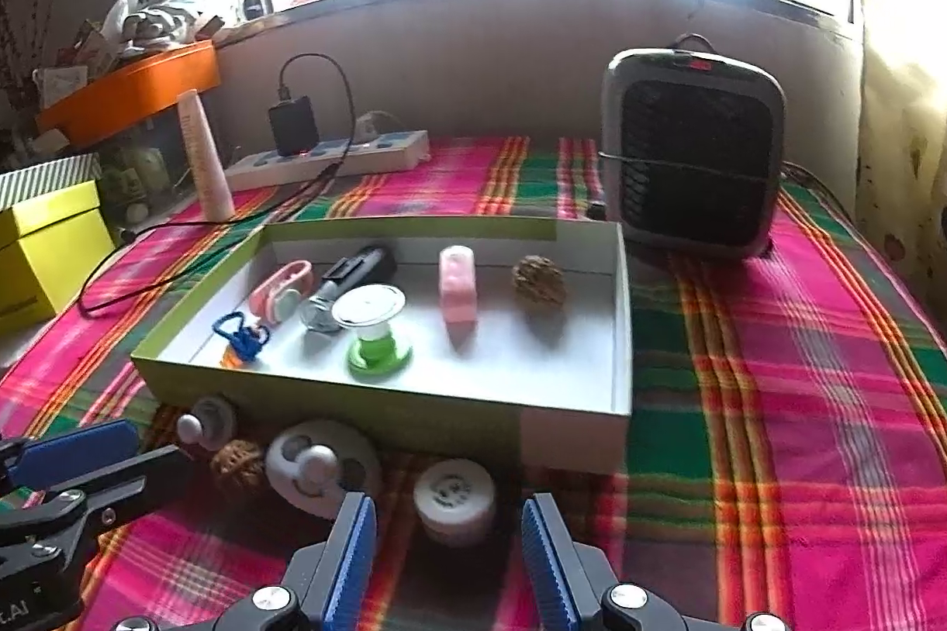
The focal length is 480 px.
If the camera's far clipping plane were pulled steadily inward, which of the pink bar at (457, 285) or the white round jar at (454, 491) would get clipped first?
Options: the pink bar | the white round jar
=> the pink bar
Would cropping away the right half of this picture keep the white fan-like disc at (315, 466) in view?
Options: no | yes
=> yes
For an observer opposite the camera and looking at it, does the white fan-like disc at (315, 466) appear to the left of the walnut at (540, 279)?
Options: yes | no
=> no
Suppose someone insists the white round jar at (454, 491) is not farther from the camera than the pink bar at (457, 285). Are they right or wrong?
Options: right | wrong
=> right
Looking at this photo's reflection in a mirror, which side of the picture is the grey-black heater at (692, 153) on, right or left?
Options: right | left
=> left
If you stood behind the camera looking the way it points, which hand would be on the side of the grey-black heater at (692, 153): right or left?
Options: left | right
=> right
